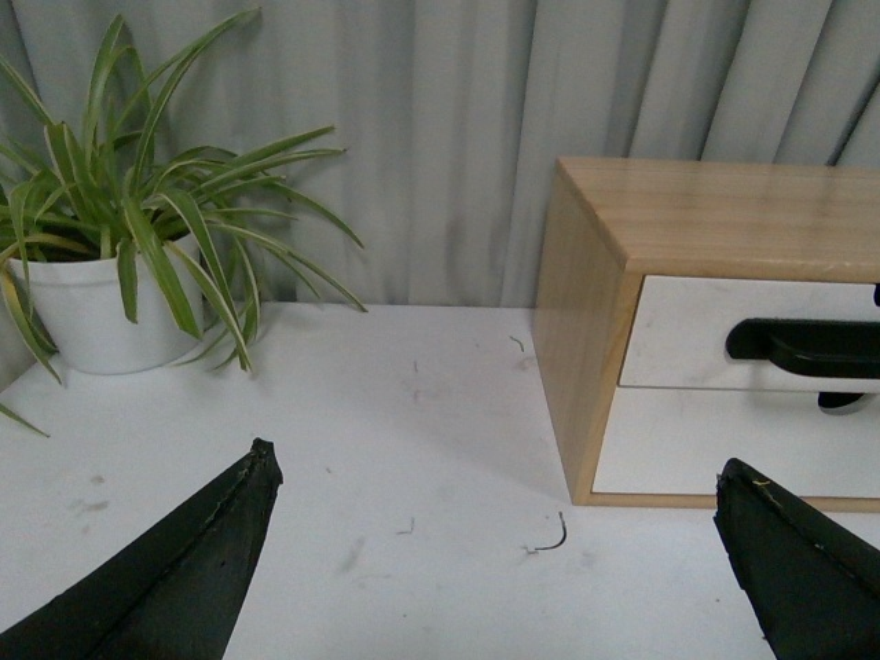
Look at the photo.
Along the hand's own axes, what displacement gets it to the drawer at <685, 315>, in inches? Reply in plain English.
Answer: In the end effector's own frame, reaching the drawer at <685, 315> takes a move of 5.6 inches right, 3.4 inches down and 8.6 inches forward.
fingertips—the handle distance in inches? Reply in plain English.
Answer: Distance from the claw tips to the handle is estimated at 12.4 inches.
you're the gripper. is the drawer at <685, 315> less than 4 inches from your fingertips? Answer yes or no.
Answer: no
